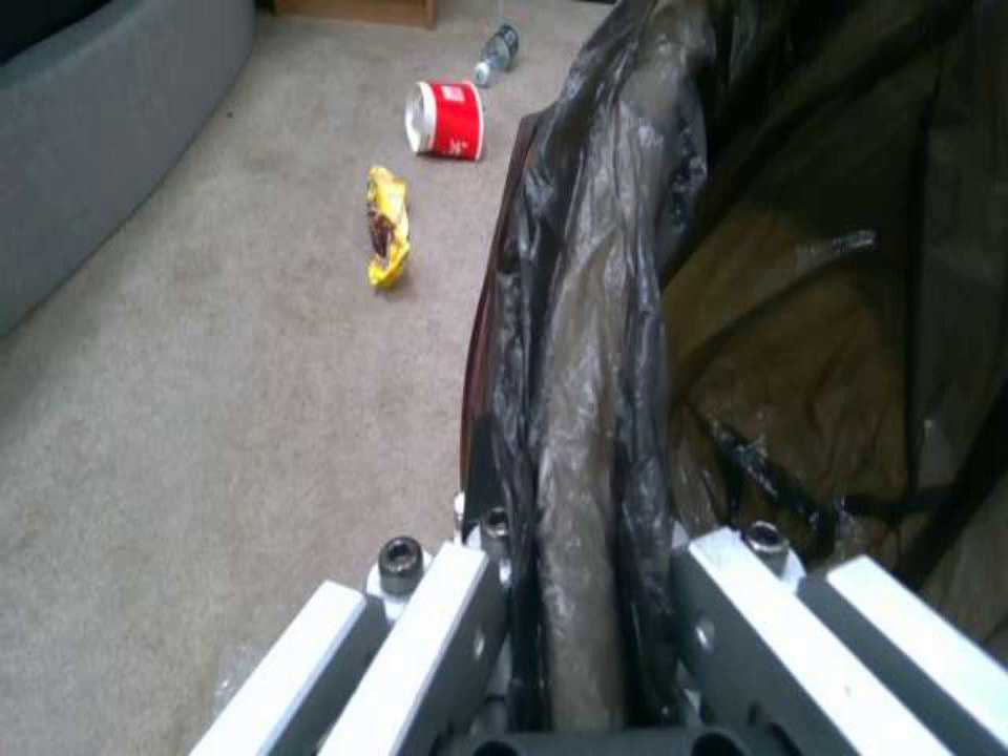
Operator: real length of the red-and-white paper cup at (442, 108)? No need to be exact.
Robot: The true length of the red-and-white paper cup at (442, 108), not its pixel size, is 14 centimeters.
